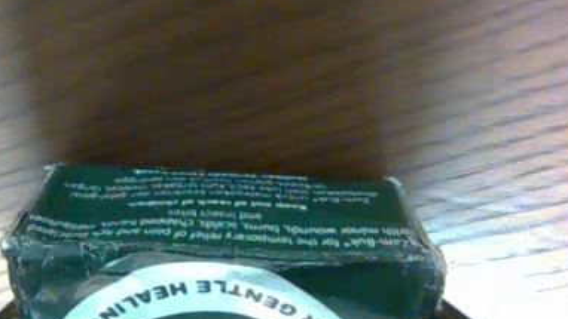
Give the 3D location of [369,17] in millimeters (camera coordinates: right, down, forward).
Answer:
(13, -22, 78)

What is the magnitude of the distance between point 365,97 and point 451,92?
14mm

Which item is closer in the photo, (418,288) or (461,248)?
(418,288)

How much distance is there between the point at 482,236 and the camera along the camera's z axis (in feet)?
0.32

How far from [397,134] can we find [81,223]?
5.4cm

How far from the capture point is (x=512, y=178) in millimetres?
93

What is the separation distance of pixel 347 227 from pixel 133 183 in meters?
0.04

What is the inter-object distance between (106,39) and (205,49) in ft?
0.06

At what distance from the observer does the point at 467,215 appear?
0.314 feet

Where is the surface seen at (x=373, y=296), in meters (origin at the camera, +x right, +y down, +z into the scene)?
(0.012, 0.019, 0.072)

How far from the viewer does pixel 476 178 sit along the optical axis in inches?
3.63

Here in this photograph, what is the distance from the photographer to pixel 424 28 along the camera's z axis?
0.08m

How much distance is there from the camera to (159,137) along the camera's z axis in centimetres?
8.5

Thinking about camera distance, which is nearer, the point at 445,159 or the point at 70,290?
the point at 70,290

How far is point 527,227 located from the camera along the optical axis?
0.321 ft

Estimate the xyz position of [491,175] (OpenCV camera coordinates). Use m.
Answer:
(0.036, 0.003, 0.092)

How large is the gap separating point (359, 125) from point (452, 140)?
16mm

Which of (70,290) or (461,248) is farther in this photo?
(461,248)

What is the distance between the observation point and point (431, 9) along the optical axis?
0.08 m

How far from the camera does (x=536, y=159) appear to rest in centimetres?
9.1
